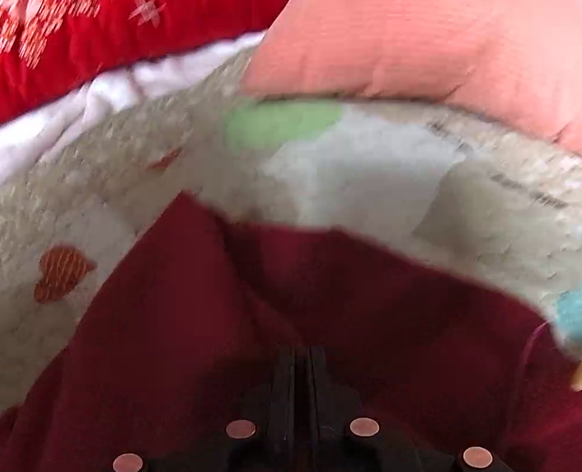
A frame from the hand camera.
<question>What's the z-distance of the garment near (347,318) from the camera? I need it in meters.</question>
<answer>Maybe 0.141 m.</answer>
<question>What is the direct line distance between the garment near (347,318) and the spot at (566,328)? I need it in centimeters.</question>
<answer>My estimate is 12.4 cm.</answer>
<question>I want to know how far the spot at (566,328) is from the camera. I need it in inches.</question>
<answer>Looks like 5.8 in.</answer>
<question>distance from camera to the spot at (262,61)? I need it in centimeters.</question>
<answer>25.1 cm or so.</answer>
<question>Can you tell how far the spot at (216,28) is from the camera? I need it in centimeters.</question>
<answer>About 38.2 cm from the camera.</answer>
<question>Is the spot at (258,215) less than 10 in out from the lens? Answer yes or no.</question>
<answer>Yes.</answer>
